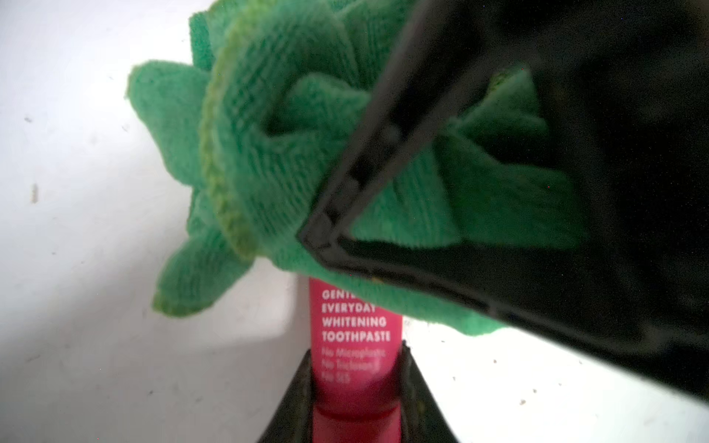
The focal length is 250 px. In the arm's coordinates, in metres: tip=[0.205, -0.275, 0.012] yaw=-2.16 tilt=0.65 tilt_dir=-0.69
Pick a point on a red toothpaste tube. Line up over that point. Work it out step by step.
Red toothpaste tube: at (355, 325)
Going straight down, the gripper lands at: (353, 357)
Offset right in the picture ~ 0.000 m
Offset up in the picture ~ 0.014 m
Picture right, in the arm's axes = (cos(yaw), sin(yaw)) = (cos(-2.16), sin(-2.16)) = (-0.556, -0.831)
Picture up, in the arm's axes = (-sin(yaw), cos(yaw)) = (0.831, -0.556)
Move = offset right * picture right + offset up * picture up = 0.000 * (-0.556, -0.831) + 0.014 * (0.831, -0.556) = (0.012, -0.008) m
Goal = tip + move = (0.205, -0.275) + (0.012, -0.008) = (0.217, -0.283) m
Length of the move = sqrt(0.012**2 + (-0.008)**2) = 0.014 m
Lined up to begin with (within 0.02 m)? 0.014 < 0.02, so yes
